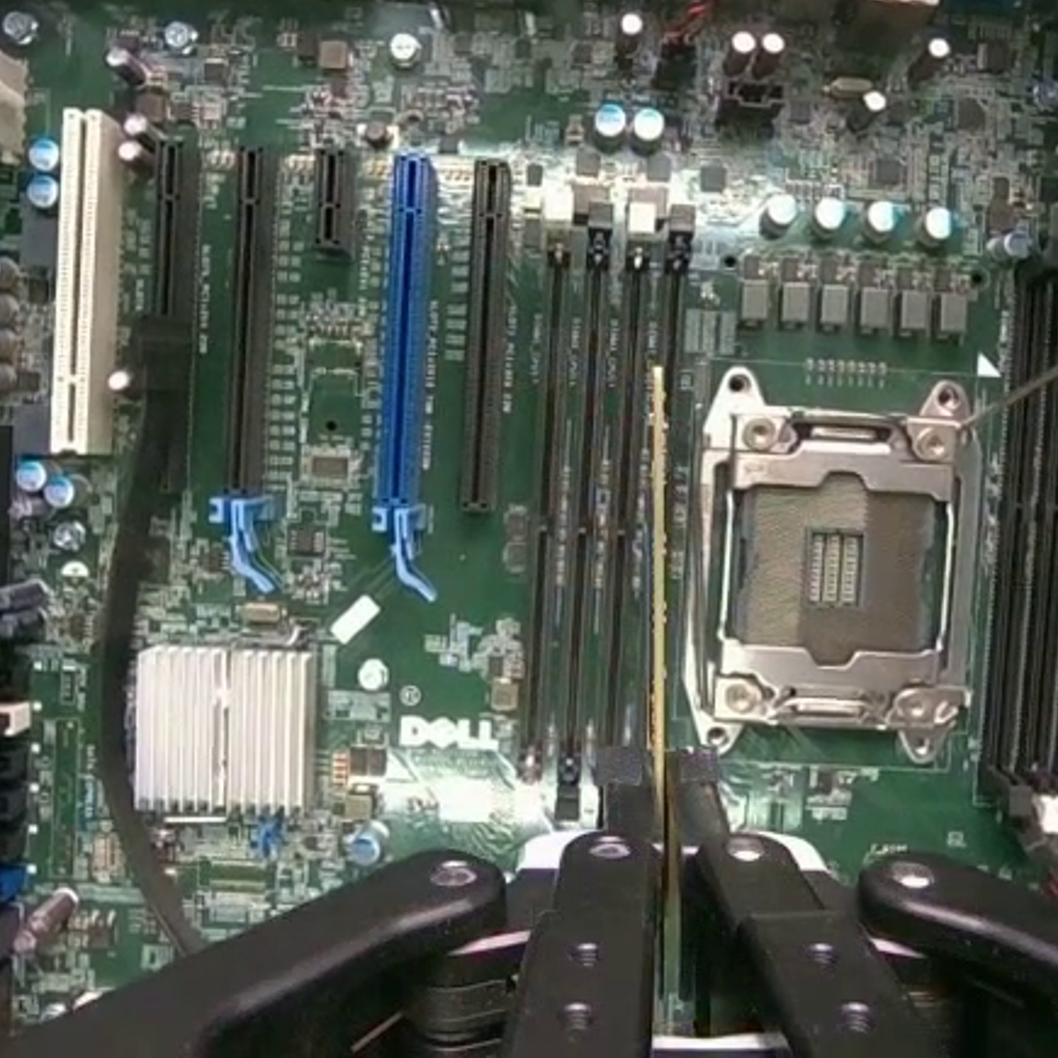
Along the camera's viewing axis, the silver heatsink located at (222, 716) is 9.9 inches out.
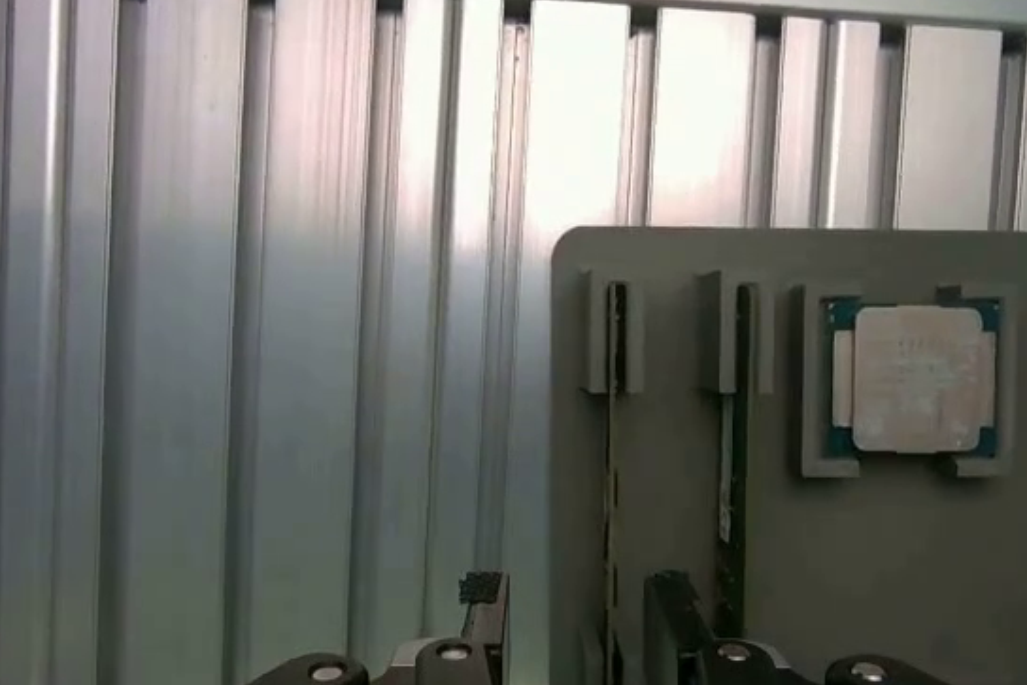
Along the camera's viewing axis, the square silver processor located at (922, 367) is 8.5 inches out.
